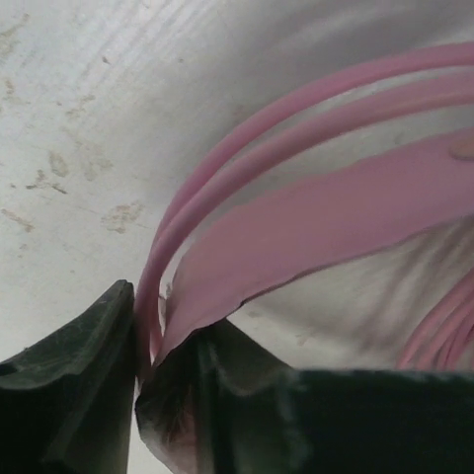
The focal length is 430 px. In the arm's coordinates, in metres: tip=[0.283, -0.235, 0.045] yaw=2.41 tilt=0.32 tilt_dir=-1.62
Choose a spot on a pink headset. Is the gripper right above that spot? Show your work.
Pink headset: pixel (356, 209)
Where the gripper would land: (160, 290)
Gap right in the image ~ 0.050 m
Gap up in the image ~ 0.054 m
Image right, in the arm's axes = (cos(yaw), sin(yaw)) = (cos(2.41), sin(2.41)) = (-0.744, 0.668)
Image up, in the arm's axes = (-sin(yaw), cos(yaw)) = (-0.668, -0.744)
Move = gap right * image right + gap up * image up = 0.050 * (-0.744, 0.668) + 0.054 * (-0.668, -0.744) = (-0.073, -0.007) m
Target = tip + move = (0.283, -0.235) + (-0.073, -0.007) = (0.210, -0.242) m
Distance to move = sqrt((-0.073)**2 + (-0.007)**2) = 0.073 m
Lined up (within 0.02 m)? 0.073 >= 0.02, so no
